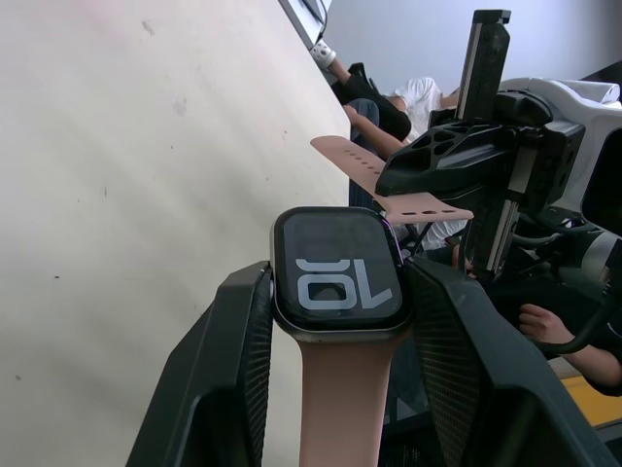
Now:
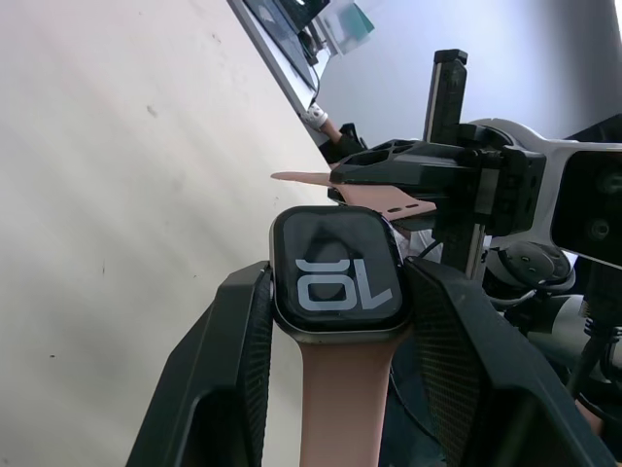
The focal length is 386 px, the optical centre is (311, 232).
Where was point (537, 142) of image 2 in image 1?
[577, 109]
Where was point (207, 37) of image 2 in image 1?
out of view
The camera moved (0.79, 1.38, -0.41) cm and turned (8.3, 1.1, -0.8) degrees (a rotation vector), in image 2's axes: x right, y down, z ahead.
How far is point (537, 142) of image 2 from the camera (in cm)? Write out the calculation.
In image 1: (577, 109)
Lens distortion: small
Corrected for the turn = (577, 109) rotated by (-8.3, -1.1, 0.8) degrees = (559, 173)
Disparity in y = 173 − 142 = 31 px
Pixels from centre = 173 − 232 = -59 px
Depth = (focal length × move down − pixels from centre × move ahead) ÷ disparity = (386 × 1.38 − (-59) × (-0.41)) ÷ 31 = (532.68 − 24.19) ÷ 31 = 508.49 ÷ 31 = 16.4 cm
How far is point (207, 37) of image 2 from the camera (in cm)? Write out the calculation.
In image 1: out of view, so can't triangulate
Estimated depth ≈ 37.1 cm
